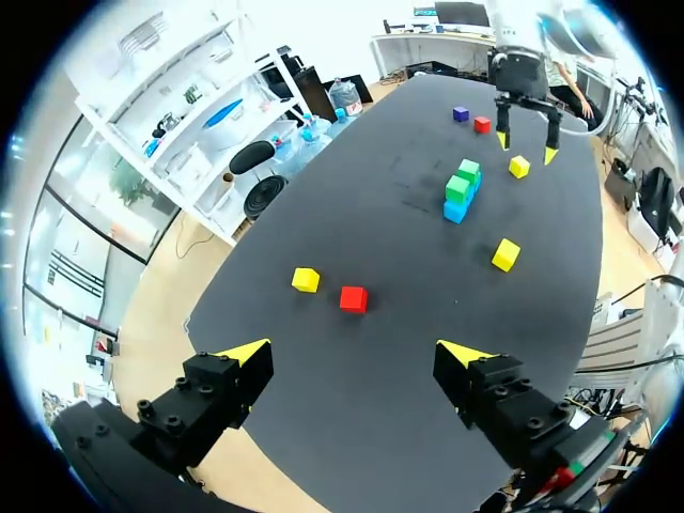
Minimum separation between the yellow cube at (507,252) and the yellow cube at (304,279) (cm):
27 cm
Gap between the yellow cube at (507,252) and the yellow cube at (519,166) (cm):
17 cm
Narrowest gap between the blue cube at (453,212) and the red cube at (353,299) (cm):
17 cm
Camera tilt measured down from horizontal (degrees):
56 degrees
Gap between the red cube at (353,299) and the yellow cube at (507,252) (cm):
19 cm
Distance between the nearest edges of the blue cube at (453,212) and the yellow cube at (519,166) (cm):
15 cm
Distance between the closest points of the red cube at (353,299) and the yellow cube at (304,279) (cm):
6 cm
